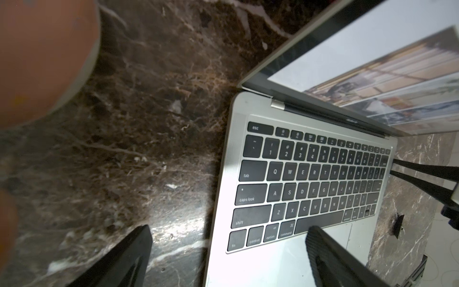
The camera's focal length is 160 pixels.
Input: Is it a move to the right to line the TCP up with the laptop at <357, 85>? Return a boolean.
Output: True
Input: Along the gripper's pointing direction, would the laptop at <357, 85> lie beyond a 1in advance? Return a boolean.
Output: True
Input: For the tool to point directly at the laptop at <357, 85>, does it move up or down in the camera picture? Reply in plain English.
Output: The gripper should go up.
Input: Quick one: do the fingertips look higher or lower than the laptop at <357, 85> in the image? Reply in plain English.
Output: In the image, the fingertips appear lower than the laptop at <357, 85>.
